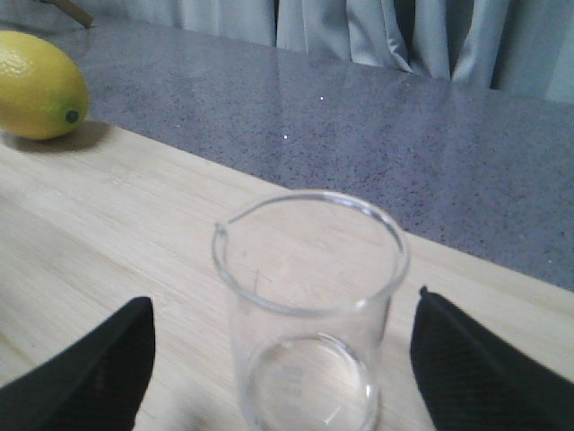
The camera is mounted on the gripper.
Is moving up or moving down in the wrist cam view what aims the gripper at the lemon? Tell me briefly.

I'd say up.

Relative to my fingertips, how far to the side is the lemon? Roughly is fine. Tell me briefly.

14 cm to the left, approximately.

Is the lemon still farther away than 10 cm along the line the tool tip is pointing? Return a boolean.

True

